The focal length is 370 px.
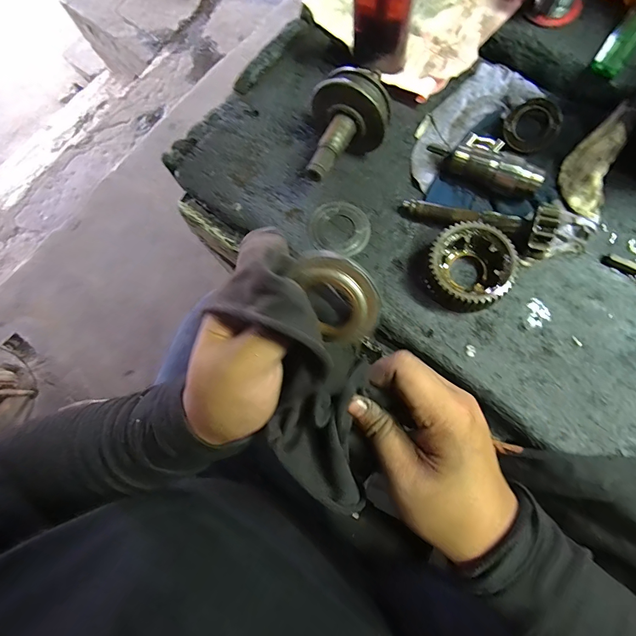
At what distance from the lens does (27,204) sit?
164.5 centimetres

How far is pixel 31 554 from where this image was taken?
20.0 centimetres

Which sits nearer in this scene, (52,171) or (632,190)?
(632,190)

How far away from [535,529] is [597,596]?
0.034 meters

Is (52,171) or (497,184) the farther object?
(52,171)

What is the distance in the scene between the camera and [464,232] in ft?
0.870

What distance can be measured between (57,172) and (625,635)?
2.115m

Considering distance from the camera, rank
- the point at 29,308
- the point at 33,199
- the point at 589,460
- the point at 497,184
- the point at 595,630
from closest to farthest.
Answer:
the point at 595,630
the point at 589,460
the point at 497,184
the point at 29,308
the point at 33,199

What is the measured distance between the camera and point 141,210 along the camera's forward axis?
55.15 inches

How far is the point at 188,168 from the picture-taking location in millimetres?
317

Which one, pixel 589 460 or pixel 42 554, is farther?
pixel 589 460

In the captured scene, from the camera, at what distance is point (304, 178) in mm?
318

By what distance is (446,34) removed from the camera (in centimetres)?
31.1

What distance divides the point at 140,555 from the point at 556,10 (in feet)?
1.709

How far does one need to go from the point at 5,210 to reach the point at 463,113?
1.996 meters

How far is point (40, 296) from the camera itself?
128.2cm

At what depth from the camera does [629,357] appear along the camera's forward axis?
0.854ft

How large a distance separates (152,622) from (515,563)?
17.4cm

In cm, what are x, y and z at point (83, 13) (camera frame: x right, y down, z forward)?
(-116.0, -151.9, 181.5)

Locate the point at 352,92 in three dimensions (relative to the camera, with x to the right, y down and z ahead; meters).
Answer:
(0.026, -0.167, 0.259)

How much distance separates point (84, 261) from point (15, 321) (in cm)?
27.1

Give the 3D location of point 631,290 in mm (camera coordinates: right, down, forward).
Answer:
(242, -21, 268)

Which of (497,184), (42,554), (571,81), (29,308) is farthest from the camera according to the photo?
(29,308)
